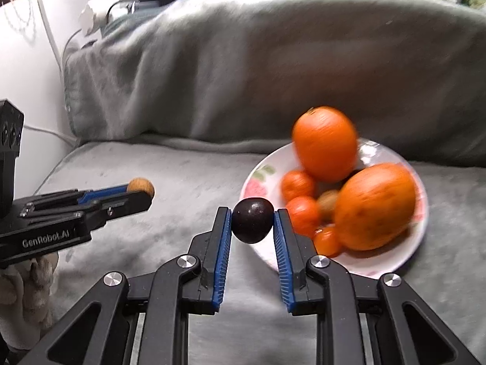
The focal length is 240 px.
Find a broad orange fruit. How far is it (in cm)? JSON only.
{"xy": [375, 207], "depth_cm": 14.4}
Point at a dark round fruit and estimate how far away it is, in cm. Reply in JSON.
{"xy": [253, 220], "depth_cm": 11.5}
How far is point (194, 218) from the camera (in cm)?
25.5
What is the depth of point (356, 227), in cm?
15.2
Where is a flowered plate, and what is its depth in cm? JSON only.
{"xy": [418, 228], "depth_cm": 15.7}
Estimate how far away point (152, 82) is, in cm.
30.2
